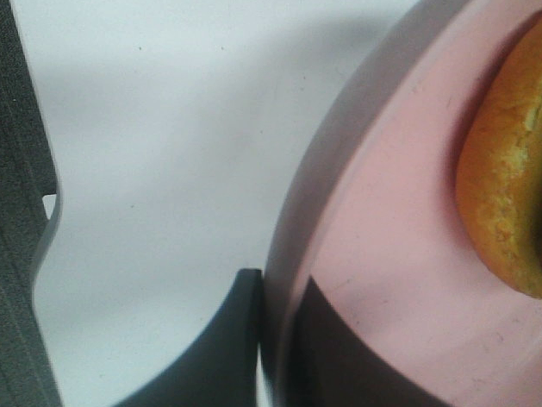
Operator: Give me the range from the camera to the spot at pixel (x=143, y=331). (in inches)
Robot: From where the picture was taken, the spot at pixel (x=143, y=331) is about 9.8 inches away.
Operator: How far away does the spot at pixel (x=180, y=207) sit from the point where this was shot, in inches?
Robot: The spot at pixel (x=180, y=207) lies at roughly 9.1 inches from the camera.
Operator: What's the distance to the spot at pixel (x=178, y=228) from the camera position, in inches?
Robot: Seen from the camera, the spot at pixel (x=178, y=228) lies at a depth of 9.3 inches.
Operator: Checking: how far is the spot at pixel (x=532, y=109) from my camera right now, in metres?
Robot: The camera sees the spot at pixel (x=532, y=109) at a depth of 0.114 metres.
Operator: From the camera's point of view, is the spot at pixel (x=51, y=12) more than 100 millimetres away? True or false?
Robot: true
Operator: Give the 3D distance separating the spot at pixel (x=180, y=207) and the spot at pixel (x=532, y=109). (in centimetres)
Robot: distance from the spot at pixel (x=180, y=207) to the spot at pixel (x=532, y=109) is roughly 16.8 centimetres
